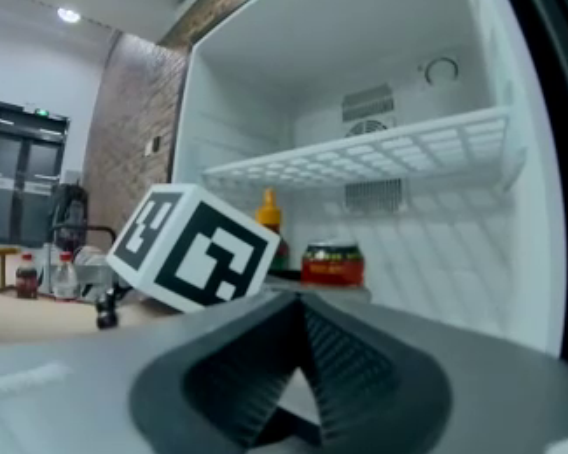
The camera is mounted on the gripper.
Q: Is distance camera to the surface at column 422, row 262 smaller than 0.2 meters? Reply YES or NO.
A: NO.
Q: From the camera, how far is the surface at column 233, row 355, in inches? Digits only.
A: 3.1
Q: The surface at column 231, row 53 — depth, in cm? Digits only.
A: 33.9
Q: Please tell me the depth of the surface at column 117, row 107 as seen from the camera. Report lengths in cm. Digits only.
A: 272.4
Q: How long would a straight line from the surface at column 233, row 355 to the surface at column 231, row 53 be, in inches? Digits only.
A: 15.8
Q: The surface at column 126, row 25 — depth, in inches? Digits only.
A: 63.8
